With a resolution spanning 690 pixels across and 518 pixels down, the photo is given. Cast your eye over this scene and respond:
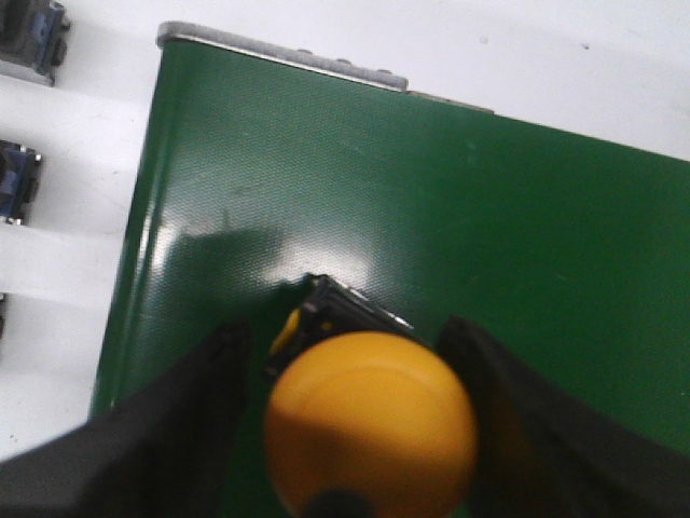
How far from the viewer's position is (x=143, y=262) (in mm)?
160

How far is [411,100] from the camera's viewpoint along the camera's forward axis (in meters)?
0.18

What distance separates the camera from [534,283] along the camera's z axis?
18.4 cm

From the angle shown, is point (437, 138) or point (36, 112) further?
point (36, 112)

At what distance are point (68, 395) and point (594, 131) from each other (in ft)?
0.89

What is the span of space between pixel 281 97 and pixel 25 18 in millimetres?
98

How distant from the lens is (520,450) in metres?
0.08

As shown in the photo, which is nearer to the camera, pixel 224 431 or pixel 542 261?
pixel 224 431

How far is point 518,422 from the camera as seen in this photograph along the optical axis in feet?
0.28

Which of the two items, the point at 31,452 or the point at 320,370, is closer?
the point at 31,452

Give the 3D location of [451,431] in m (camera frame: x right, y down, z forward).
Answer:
(0.019, 0.036, 0.097)

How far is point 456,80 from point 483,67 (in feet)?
0.05

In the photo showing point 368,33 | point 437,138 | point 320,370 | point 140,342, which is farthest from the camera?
point 368,33

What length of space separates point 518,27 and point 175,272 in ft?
0.67

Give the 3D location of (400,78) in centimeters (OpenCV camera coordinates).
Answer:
(1.8, -5.2, 17.6)

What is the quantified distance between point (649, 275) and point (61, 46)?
244 mm

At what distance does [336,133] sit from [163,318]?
79 millimetres

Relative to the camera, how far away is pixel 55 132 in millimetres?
220

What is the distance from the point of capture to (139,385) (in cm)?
15.8

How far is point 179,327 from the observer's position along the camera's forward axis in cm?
16.1

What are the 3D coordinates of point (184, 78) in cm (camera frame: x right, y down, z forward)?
(-5.0, -4.8, 16.4)

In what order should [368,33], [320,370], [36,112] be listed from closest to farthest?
[320,370], [36,112], [368,33]

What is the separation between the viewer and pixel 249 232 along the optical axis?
166 mm
